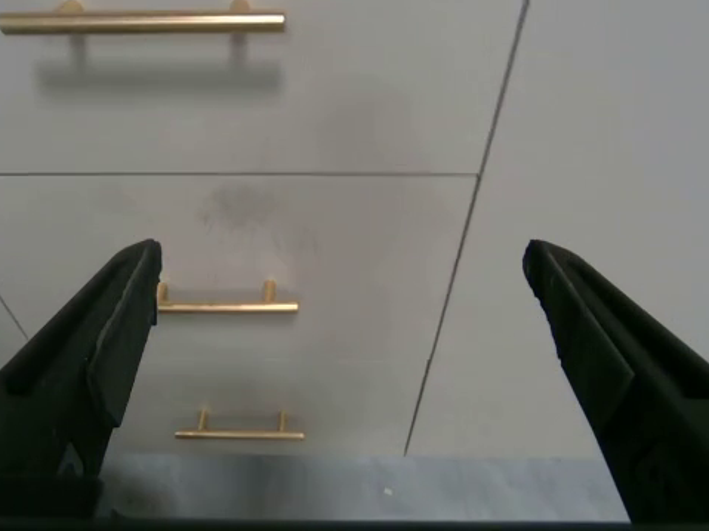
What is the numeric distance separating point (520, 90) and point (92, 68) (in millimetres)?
246

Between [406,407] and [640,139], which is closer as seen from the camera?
[640,139]

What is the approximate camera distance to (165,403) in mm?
522

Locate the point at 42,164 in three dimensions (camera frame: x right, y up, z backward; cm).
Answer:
(-20.6, 6.6, -30.0)

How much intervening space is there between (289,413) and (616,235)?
37.0cm

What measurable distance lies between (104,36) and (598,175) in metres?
0.317

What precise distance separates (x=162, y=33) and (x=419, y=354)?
0.354 metres

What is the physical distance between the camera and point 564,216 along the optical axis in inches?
14.37

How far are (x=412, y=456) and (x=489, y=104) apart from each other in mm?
487

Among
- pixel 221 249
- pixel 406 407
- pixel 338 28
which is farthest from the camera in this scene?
pixel 406 407

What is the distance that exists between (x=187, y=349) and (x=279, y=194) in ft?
0.682

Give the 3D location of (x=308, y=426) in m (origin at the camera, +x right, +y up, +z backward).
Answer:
(-0.056, -0.192, -0.573)

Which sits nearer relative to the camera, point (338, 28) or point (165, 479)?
point (338, 28)

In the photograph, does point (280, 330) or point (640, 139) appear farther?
point (280, 330)

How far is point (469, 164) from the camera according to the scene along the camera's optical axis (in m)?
0.326

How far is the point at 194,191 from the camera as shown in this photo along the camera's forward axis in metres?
0.325

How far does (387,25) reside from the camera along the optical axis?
0.850 ft

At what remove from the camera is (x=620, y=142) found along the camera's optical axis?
0.323m

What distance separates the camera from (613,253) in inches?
15.54

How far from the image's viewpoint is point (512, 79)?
28.6 cm

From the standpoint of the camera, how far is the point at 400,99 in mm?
290

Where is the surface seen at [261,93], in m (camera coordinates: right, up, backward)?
(-0.055, 0.101, -0.280)

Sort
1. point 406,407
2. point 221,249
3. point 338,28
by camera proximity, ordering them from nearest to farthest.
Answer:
point 338,28 < point 221,249 < point 406,407
